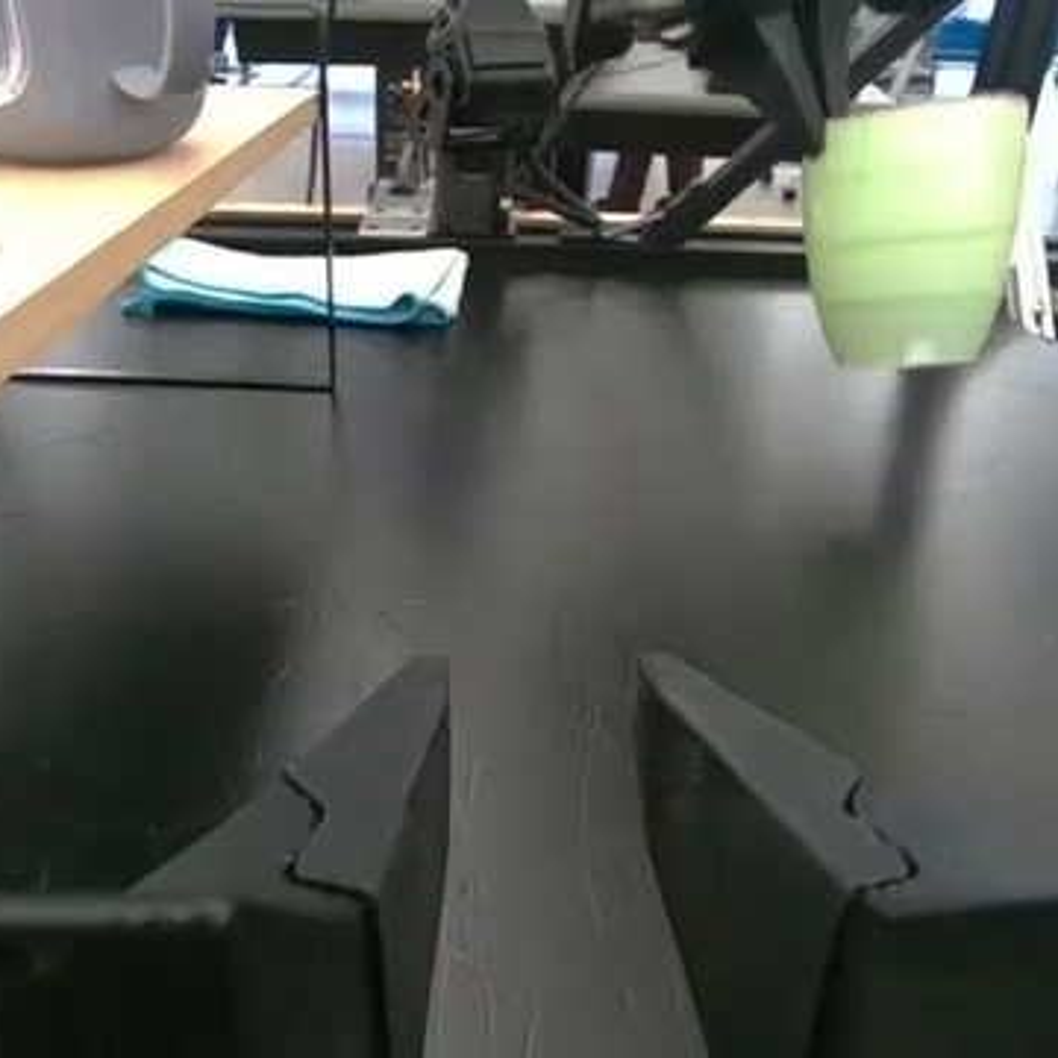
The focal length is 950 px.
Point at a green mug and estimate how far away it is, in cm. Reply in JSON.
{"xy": [915, 174], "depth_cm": 38.1}
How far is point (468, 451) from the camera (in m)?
0.471
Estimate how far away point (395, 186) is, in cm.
84.4
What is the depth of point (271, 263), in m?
0.678
